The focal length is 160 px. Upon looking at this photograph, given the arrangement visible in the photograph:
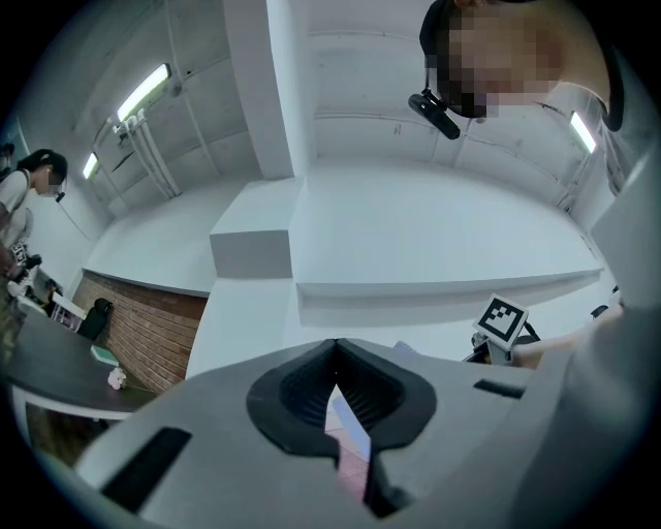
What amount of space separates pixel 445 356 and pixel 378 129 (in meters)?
2.058

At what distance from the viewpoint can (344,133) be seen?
1.444 metres

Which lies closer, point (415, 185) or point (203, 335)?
point (203, 335)

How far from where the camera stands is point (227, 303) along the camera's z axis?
1.978 feet

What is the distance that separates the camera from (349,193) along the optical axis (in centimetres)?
109.6

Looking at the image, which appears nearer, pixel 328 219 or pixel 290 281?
pixel 290 281

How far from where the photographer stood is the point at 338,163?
1490 mm

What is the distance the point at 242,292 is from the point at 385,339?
680 mm

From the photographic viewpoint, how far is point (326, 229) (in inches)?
34.03

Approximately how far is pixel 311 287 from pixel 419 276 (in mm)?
500

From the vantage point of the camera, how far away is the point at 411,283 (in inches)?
25.26

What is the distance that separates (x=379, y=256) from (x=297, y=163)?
0.844 metres

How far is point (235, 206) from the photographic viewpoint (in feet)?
2.539

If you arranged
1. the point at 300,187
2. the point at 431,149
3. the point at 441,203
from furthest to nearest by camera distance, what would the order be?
1. the point at 431,149
2. the point at 441,203
3. the point at 300,187

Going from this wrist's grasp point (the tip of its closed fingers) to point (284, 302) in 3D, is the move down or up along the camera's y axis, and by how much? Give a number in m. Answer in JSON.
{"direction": "down", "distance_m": 0.105}

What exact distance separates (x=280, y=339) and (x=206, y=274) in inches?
26.28

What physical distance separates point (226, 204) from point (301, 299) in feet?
4.040

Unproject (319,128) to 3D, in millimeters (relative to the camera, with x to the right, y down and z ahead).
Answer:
(-129, -1477, 1409)

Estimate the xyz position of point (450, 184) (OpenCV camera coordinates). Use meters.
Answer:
(1.170, -0.763, 1.214)

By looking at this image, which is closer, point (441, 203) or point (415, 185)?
point (441, 203)

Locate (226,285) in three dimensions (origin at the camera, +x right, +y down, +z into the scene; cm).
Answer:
(-49.8, 11.2, 65.8)

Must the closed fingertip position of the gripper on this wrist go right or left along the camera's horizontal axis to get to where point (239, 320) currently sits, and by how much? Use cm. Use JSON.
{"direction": "left", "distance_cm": 37.9}

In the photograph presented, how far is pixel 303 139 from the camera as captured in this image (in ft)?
3.423

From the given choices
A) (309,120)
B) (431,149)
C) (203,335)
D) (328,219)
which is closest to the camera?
(203,335)

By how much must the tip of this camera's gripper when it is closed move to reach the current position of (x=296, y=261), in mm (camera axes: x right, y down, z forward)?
(-162, -55, 579)

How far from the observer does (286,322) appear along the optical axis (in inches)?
21.49

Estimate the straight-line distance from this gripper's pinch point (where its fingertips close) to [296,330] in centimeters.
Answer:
61.7
